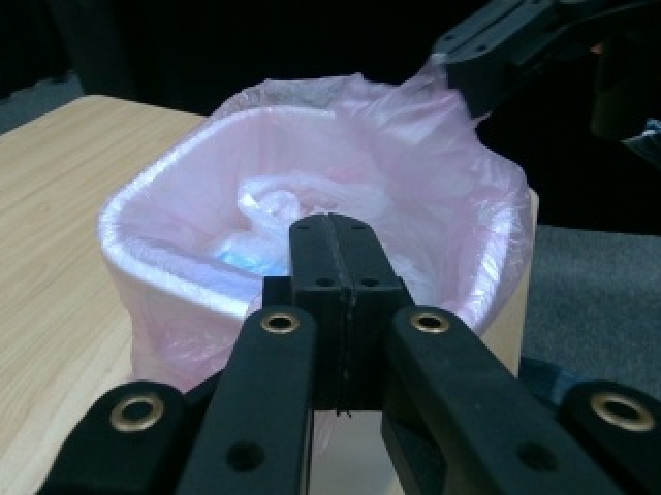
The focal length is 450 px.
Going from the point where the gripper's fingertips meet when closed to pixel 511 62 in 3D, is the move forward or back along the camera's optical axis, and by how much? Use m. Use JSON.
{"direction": "forward", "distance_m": 0.039}

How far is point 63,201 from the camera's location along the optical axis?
41.5cm

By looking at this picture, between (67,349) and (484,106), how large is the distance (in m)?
0.286

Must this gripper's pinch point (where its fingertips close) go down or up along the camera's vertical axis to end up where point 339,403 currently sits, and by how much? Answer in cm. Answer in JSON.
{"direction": "down", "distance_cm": 2.4}

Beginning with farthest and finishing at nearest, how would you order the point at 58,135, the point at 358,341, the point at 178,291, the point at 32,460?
the point at 58,135 > the point at 32,460 > the point at 178,291 > the point at 358,341

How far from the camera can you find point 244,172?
0.669 ft

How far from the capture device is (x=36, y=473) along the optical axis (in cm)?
22.4

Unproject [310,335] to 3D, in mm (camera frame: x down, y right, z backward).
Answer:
(14, -3, -72)

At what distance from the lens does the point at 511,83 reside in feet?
0.527

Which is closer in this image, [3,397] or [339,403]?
[339,403]

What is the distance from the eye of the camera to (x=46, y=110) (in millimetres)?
2139

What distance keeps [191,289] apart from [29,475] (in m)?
0.185

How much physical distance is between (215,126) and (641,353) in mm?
1253

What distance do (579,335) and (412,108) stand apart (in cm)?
117.7

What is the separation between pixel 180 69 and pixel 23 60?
4.828 ft

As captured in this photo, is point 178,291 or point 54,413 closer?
point 178,291

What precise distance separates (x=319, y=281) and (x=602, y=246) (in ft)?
5.180

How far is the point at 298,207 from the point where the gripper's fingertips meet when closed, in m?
0.084

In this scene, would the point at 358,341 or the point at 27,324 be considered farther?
the point at 27,324

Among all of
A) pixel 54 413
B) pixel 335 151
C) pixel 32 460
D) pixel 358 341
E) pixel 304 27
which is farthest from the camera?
pixel 304 27

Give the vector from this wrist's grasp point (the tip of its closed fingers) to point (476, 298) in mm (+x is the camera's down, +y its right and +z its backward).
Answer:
(7, 41, -15)

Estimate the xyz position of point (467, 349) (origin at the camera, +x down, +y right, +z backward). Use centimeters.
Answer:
(1.6, 2.1, -7.0)

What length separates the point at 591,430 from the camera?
57 millimetres

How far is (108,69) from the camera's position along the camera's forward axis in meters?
1.417

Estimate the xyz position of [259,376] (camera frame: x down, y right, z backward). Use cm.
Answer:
(1.8, -1.0, -6.2)

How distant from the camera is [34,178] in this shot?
44.3cm

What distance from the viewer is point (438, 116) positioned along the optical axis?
170mm
